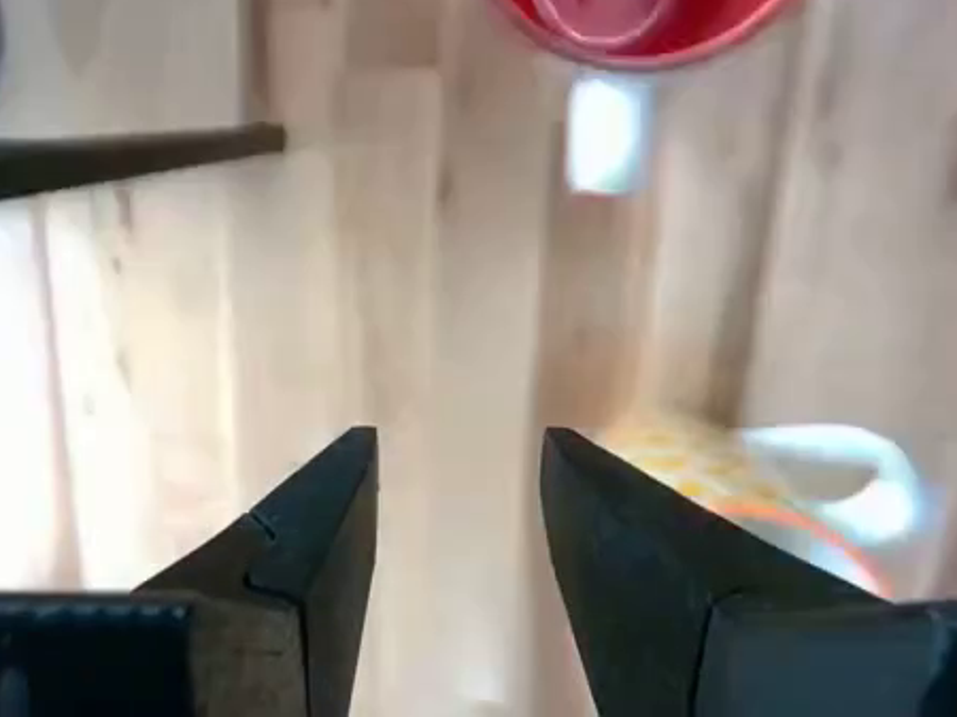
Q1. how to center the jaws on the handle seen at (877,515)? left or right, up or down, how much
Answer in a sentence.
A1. The end effector points straight at the handle seen at (877,515) after shifting 0.186 m right and 0.111 m down.

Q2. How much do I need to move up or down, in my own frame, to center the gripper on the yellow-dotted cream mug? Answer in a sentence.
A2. The end-effector-frame vertical offset from the gripper line to the yellow-dotted cream mug comes out to 0.099 m down.

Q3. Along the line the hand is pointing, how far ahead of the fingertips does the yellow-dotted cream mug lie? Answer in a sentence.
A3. Measured along the approach axis, the fingertips are short of the yellow-dotted cream mug by 0.153 m.

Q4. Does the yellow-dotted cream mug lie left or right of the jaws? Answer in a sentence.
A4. Relative to the gripper, the yellow-dotted cream mug is on the right.

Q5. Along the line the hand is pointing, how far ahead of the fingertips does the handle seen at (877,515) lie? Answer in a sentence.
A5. Measured along the approach axis, the fingertips are short of the handle seen at (877,515) by 0.148 m.

